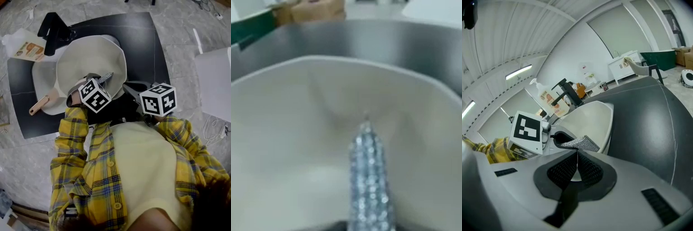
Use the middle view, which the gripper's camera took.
What distance separates the scrubber at x=369, y=222 from the camera?
Options: 0.074 m | 0.135 m
0.074 m
Say the depth of the spot at pixel x=460, y=6.
Options: 1.269 m | 4.938 m | 1.996 m | 3.139 m
1.269 m
Checking: how far is the spot at pixel x=276, y=33 from my camera right now?
Options: 0.313 m | 0.161 m | 0.608 m | 1.181 m
0.313 m
